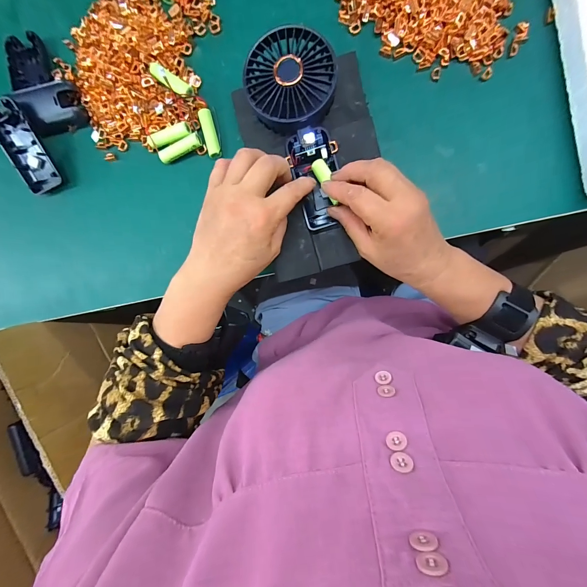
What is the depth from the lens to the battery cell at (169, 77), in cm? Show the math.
Edge pixels: (149, 65), (193, 95)
Physical size across the line of sight ≈ 5.9 cm
Apparent size = √((193 − 149)² + (95 − 65)²) = 53 px
Focal length ≈ 290 px
Depth = focal length × physical size / apparent size = 290 × 5.9 / 53 = 32.3 cm
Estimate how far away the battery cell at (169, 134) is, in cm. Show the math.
Edge pixels: (147, 144), (189, 126)
Physical size across the line of sight ≈ 5.1 cm
Apparent size = √((189 − 147)² + (144 − 126)²) = 46 px
Depth = focal length × physical size / apparent size = 290 × 5.1 / 46 = 32.2 cm
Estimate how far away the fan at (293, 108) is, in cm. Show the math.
Edge pixels: (310, 28), (309, 230)
Physical size across the line of sight ≈ 20.0 cm
Apparent size = √((310 − 309)² + (230 − 28)²) = 202 px
Depth = focal length × physical size / apparent size = 290 × 20.0 / 202 = 28.7 cm
